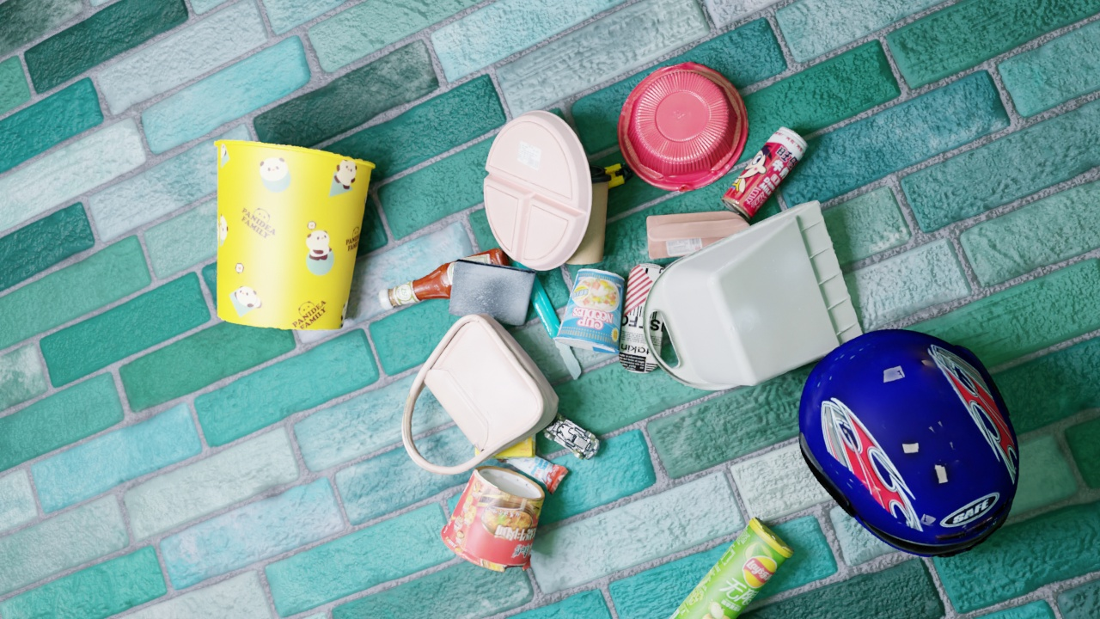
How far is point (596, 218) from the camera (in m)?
1.11
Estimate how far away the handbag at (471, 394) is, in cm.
115.0
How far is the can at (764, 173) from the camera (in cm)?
113.3
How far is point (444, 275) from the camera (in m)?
1.18
